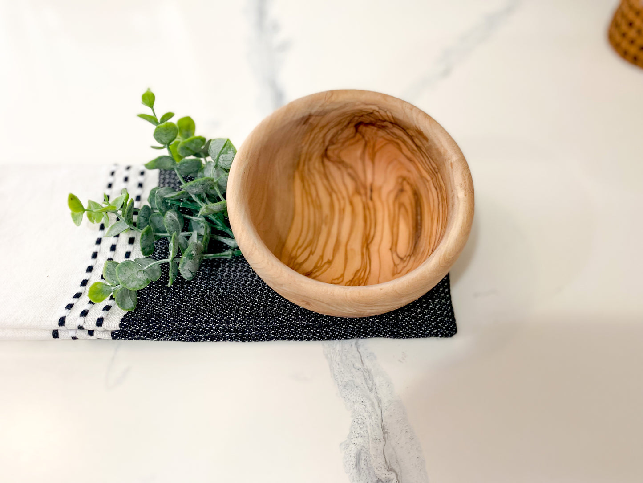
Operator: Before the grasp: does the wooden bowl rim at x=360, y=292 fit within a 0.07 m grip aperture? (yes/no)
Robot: no
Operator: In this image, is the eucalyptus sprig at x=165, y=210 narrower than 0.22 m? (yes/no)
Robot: yes
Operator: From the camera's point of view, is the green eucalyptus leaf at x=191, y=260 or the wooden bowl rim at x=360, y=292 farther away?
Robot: green eucalyptus leaf
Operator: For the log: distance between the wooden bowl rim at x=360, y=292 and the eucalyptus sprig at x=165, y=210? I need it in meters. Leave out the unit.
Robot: 0.151
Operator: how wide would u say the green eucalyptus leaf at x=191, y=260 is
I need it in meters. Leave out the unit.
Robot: 0.013
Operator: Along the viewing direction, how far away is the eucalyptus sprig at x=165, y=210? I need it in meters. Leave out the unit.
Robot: 0.443
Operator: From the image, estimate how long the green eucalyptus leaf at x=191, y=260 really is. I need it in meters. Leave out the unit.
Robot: 0.025
